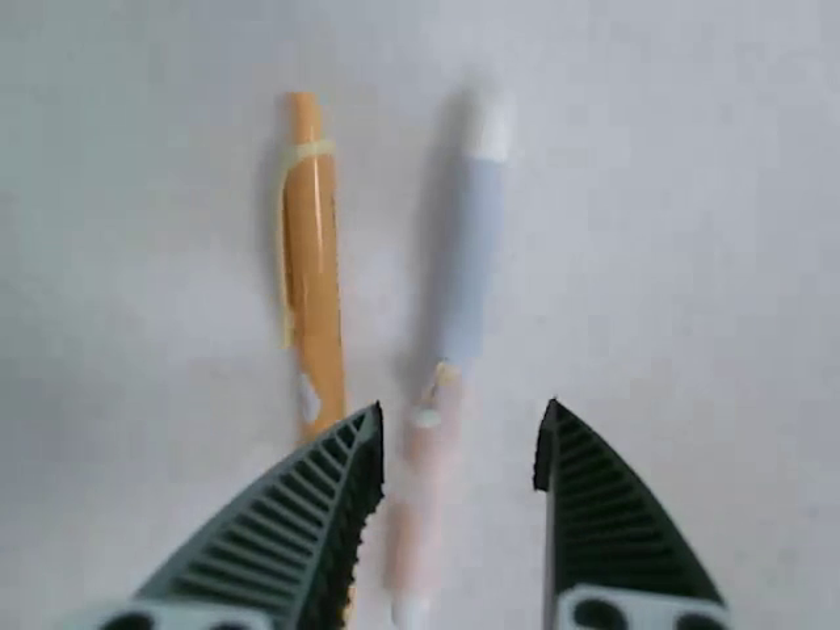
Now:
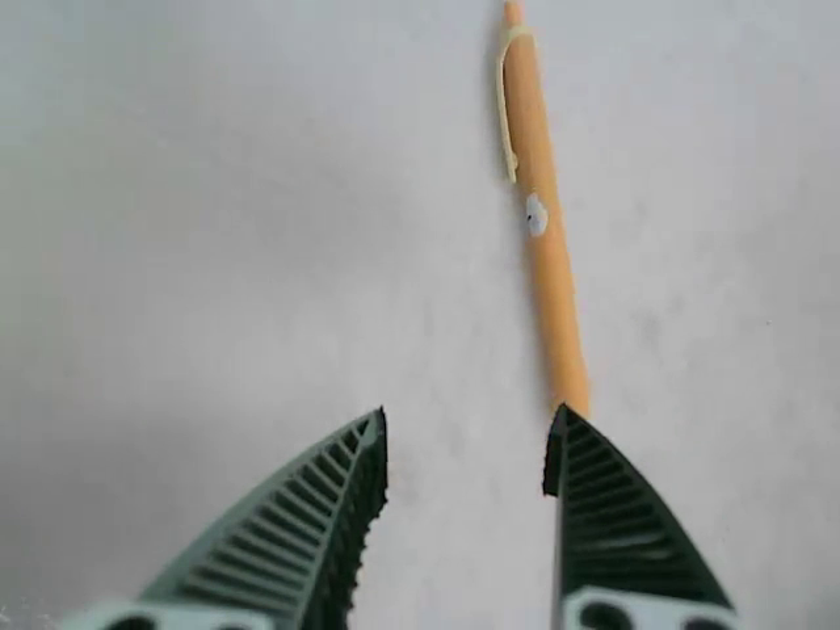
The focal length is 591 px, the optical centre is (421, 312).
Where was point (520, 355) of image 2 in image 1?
hidden
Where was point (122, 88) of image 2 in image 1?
out of view
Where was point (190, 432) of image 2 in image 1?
out of view
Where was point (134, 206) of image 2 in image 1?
out of view
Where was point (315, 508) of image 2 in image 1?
on the gripper
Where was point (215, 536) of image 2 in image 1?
on the gripper
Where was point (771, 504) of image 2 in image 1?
out of view
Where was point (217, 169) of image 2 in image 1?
out of view
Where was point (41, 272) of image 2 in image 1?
out of view
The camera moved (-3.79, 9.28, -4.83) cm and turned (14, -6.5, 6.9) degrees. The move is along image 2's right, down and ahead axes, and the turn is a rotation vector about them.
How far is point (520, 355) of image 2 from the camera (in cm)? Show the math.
Same point in image 1: hidden, so can't triangulate
Depth by eye ≈ 20.1 cm
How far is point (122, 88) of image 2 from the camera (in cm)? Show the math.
Same point in image 1: out of view, so can't triangulate
Depth by eye ≈ 20.6 cm
